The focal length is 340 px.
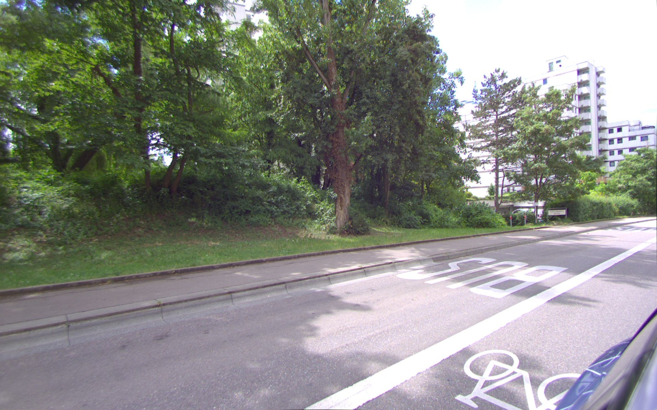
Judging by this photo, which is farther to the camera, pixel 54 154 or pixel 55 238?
pixel 54 154

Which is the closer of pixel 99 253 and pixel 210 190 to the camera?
pixel 99 253

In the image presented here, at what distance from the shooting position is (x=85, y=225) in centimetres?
1027

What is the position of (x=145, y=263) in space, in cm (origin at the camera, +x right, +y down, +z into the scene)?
(-366, 124, 695)

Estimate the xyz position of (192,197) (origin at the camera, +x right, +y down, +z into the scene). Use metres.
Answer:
(-5.44, -0.12, 14.00)

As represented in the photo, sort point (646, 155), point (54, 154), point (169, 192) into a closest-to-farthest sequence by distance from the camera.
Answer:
point (169, 192), point (54, 154), point (646, 155)

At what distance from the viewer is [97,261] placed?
7.57 m

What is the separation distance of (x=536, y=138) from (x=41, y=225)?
2760 centimetres

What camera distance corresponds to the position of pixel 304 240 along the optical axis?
1071 centimetres

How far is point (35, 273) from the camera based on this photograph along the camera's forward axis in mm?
6352

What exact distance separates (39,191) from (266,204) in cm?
767

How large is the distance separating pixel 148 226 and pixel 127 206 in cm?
140

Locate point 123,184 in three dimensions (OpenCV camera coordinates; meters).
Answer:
(-7.39, -0.59, 12.49)

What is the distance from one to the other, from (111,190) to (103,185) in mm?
835

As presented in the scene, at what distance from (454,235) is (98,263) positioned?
11.8 metres

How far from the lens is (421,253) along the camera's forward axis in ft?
29.9

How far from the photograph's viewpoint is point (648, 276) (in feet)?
22.5

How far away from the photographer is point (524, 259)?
9.00 meters

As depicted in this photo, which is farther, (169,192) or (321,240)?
(169,192)

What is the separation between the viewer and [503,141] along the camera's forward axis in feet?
96.2

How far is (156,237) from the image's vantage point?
10424 millimetres

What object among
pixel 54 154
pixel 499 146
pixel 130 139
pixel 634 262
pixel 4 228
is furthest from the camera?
pixel 499 146

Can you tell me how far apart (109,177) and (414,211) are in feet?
50.0
